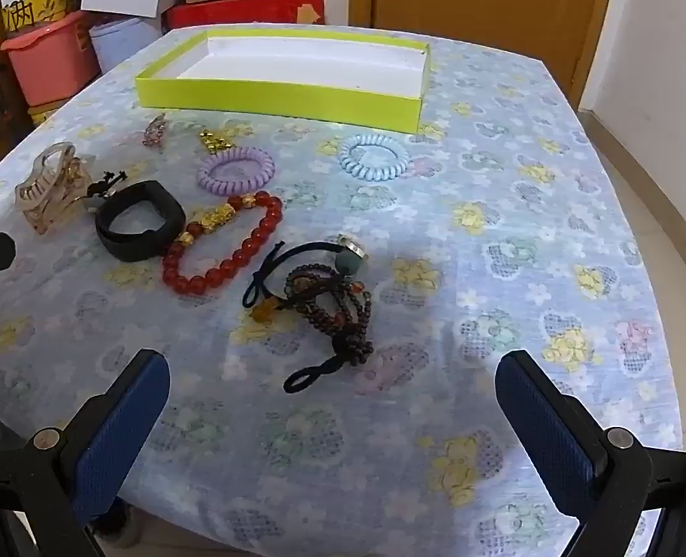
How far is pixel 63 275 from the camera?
20.2 centimetres

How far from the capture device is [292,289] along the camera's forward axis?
19.4cm

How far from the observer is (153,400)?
0.093 metres

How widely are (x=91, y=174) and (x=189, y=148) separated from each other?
88 mm

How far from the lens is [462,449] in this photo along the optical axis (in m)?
0.154

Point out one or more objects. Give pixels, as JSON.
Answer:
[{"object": "dark bead strand", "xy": [332, 306]}]

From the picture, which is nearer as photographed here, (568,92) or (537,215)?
(537,215)

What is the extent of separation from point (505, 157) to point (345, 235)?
16.0 cm

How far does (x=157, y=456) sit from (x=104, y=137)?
29.3cm

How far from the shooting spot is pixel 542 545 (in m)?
0.122

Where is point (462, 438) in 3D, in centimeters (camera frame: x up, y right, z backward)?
(-7.1, 5.2, -15.7)

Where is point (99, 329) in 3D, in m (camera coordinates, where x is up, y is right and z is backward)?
(-0.030, -0.130, -0.181)

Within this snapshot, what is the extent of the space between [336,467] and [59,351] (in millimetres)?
155

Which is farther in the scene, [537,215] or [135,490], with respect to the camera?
[537,215]

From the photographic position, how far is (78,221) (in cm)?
23.1

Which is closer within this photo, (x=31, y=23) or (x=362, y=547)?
(x=362, y=547)

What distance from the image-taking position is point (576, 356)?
181 millimetres

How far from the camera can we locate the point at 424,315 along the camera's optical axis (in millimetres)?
197
